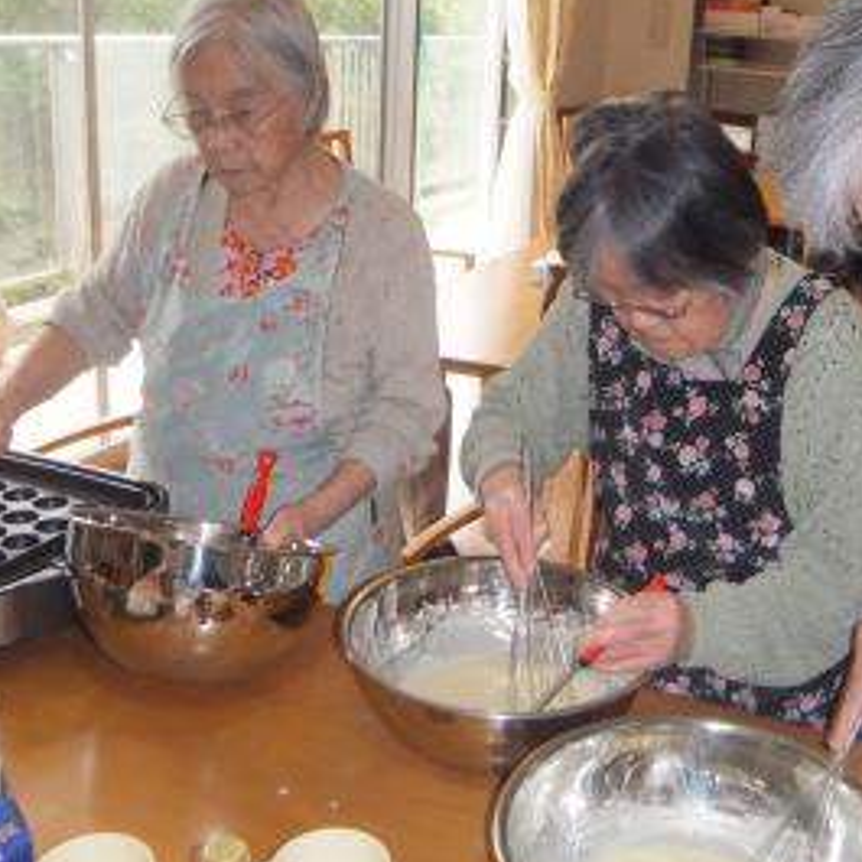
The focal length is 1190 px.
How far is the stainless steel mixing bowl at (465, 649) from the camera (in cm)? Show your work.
Edges: (356, 679), (636, 681)
True size ~ 28.6 cm
Size in the image = sqrt((636 - 356)**2 + (681 - 679)**2) = 280 px
Distance from the camera = focal length * true size / size in the image = 1190 * 28.6 / 280 = 121.5 cm
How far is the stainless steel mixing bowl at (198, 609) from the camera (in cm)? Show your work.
Edges: (66, 551), (321, 602)
True size ~ 23.8 cm
Size in the image = sqrt((321 - 66)**2 + (602 - 551)**2) = 260 px
Distance from the camera = focal length * true size / size in the image = 1190 * 23.8 / 260 = 108.9 cm
